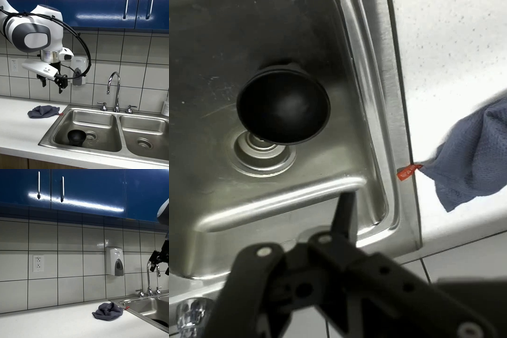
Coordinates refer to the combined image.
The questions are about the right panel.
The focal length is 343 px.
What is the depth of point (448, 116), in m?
0.456
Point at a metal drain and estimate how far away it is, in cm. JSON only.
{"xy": [261, 163], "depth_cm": 61.4}
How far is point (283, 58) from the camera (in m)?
0.482
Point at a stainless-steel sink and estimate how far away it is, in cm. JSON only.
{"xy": [391, 94], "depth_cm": 40.9}
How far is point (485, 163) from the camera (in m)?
0.473
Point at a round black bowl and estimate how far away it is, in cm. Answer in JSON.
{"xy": [283, 105], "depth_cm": 48.5}
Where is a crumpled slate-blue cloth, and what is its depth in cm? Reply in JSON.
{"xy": [490, 145], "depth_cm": 44.7}
